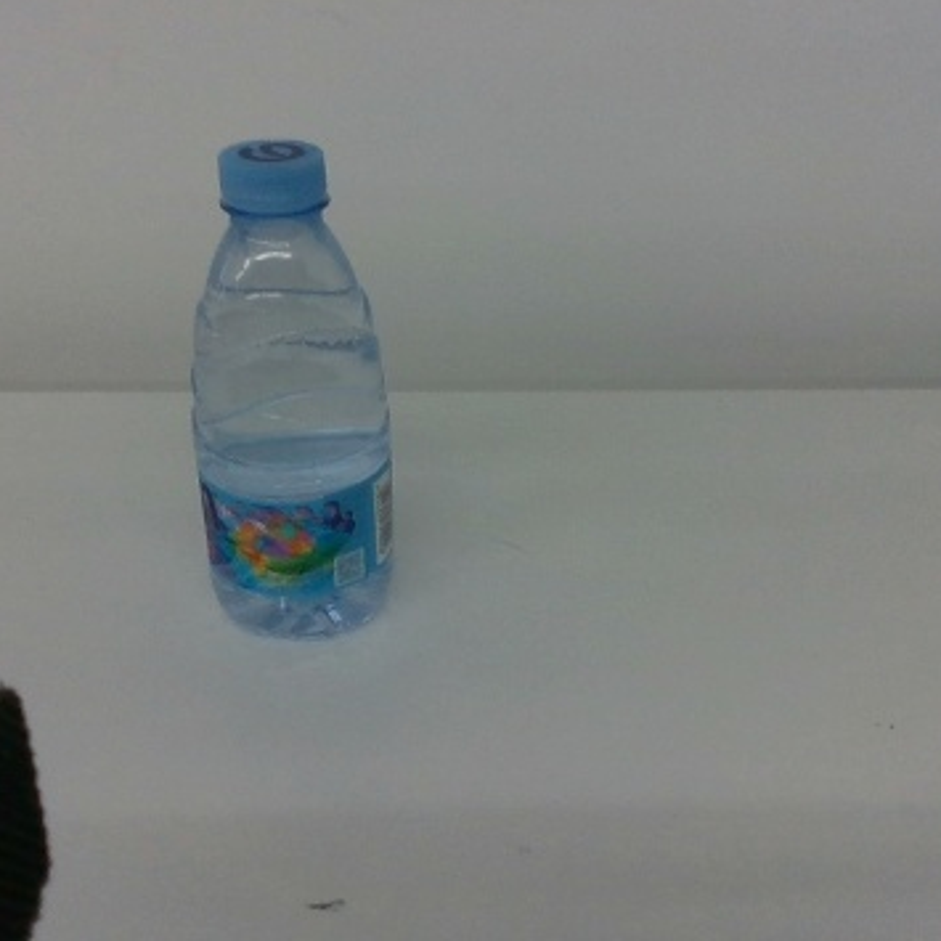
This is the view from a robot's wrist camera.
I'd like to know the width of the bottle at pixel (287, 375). 5.9 centimeters
